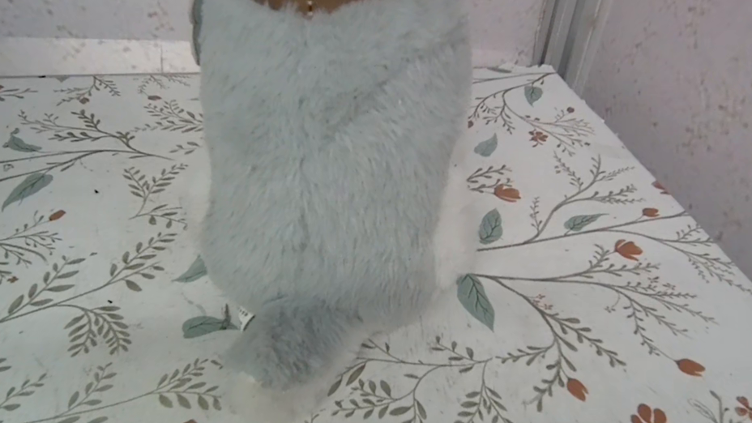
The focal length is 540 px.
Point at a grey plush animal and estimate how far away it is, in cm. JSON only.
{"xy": [331, 165], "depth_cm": 19.0}
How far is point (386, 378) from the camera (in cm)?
22.8
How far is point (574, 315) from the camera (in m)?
0.261
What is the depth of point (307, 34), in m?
0.184
